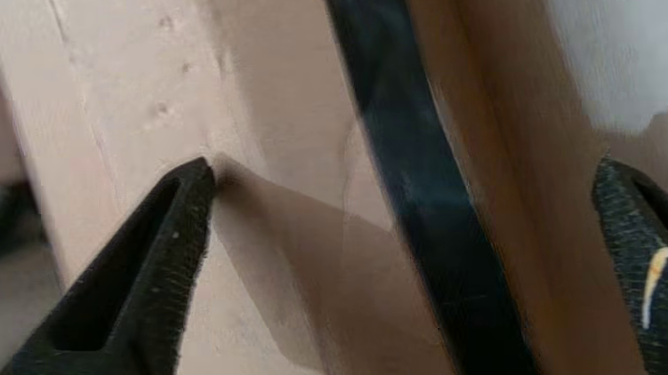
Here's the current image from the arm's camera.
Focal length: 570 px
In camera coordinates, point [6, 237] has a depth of 1.07 m.
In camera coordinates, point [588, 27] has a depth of 0.18 m.
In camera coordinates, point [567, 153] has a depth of 0.19 m.
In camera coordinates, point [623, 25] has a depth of 0.18 m.
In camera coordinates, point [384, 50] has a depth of 0.14 m.
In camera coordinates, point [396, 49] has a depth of 0.14 m.
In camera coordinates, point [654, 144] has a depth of 0.18 m.
